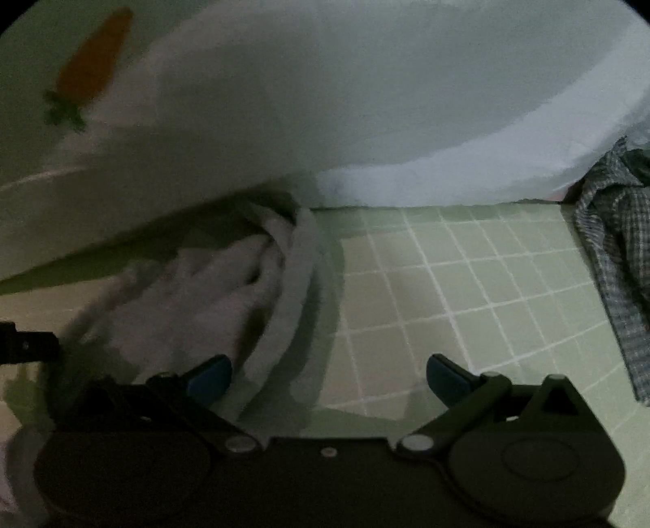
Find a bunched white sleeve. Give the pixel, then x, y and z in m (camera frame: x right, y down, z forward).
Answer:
(211, 293), at (-0.079, 0.008, 0.182)

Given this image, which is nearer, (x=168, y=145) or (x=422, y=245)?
(x=168, y=145)

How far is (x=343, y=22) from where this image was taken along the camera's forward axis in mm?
98

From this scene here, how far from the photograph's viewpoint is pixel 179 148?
0.442 ft

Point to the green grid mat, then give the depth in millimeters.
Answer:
(467, 293), 221 millimeters

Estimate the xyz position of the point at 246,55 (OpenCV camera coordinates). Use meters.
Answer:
(-0.039, -0.099, 0.103)

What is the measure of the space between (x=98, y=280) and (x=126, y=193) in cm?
11.9

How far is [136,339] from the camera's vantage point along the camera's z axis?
0.540 ft

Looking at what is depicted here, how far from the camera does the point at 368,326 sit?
20.1 cm

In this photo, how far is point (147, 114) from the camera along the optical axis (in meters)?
0.109

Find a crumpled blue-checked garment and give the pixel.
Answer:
[618, 260]

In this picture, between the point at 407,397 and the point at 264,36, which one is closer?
the point at 264,36

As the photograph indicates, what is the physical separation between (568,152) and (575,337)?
17.8 cm

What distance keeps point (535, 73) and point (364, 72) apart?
135 millimetres

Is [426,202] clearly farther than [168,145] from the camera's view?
Yes

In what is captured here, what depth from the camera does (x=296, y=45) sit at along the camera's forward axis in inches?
4.12

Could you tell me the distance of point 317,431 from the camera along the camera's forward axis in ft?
0.518

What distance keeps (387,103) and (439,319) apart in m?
0.147

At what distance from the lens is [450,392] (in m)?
0.104

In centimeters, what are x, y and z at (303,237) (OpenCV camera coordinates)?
(-2.1, -2.7, 19.3)
